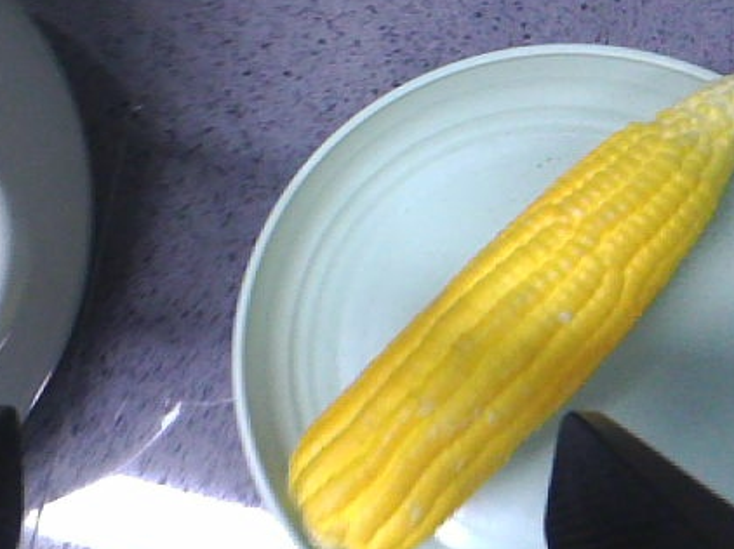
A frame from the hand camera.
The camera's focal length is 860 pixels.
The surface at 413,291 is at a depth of 29.7 centimeters.
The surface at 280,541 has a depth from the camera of 29.9 centimeters.
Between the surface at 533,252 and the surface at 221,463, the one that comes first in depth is the surface at 533,252.
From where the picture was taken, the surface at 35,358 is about 27.7 centimeters away.
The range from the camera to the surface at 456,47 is 31.3 centimeters.
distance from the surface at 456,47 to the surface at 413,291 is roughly 9.0 centimeters
